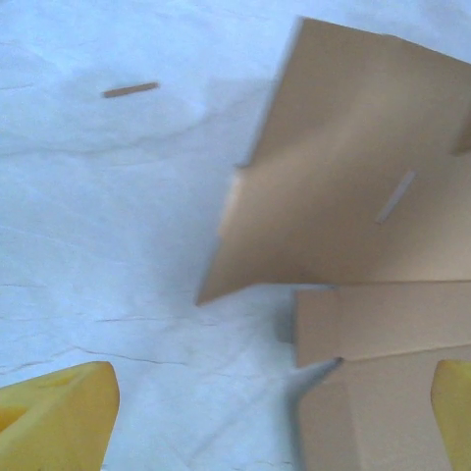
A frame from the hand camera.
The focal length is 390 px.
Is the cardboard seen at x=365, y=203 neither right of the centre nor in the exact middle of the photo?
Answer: No
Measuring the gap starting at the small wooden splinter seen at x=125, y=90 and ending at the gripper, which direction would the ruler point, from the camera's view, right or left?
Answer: Right
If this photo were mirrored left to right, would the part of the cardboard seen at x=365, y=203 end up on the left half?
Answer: Yes
